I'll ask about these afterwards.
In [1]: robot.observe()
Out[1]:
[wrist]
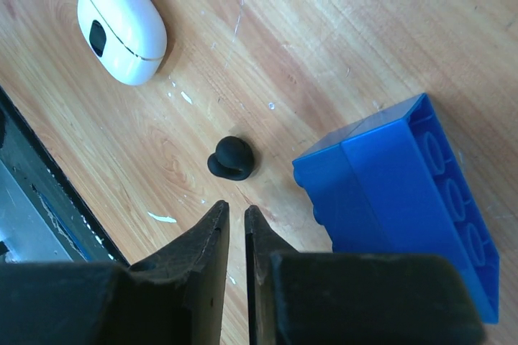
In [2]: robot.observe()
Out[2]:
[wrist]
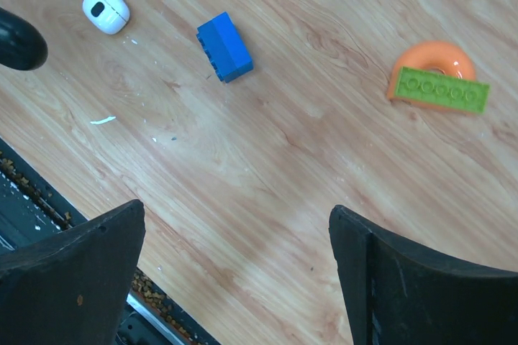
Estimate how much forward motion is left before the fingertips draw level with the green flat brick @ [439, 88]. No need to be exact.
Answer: 21 cm
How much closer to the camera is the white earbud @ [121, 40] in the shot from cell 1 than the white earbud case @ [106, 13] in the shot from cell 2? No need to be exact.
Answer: 22 cm
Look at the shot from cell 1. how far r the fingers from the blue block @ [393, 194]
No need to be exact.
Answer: 8 cm
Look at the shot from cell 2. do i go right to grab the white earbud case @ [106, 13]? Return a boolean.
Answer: false
